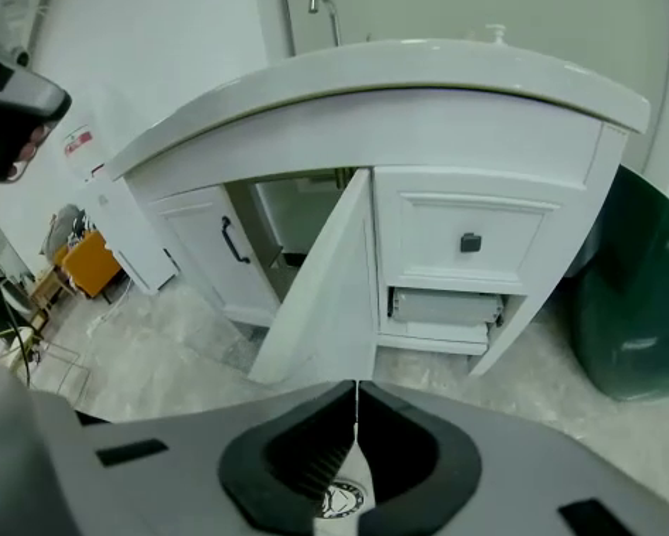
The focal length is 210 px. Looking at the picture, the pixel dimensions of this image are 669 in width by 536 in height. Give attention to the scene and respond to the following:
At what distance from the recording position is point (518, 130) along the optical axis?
16.9 centimetres

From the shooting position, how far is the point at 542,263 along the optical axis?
0.831ft

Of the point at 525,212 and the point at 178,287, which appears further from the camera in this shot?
the point at 178,287

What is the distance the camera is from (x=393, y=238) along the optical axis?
32.2 cm

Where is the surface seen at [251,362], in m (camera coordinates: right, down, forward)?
(-0.346, 0.380, 0.806)

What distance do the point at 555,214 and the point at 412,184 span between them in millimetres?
207

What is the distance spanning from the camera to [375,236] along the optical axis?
341 mm

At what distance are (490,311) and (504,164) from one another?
1.138ft

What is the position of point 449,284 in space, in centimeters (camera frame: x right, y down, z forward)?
(20.1, 2.9, 34.2)

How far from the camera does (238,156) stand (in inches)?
12.28

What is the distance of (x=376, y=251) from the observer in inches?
14.10

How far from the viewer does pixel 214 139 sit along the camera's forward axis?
11.84 inches

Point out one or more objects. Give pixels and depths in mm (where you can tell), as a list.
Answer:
- cabinet door [326, 277]
- drawer [454, 243]: 292 mm
- sink [403, 82]
- tiny round badge [342, 497]
- big green bin [658, 306]

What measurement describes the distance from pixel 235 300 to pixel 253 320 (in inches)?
3.79

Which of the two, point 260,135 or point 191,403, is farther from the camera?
point 191,403

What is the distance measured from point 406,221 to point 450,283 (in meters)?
0.143

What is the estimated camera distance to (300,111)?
0.241 metres

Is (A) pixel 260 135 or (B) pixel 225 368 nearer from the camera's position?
(A) pixel 260 135
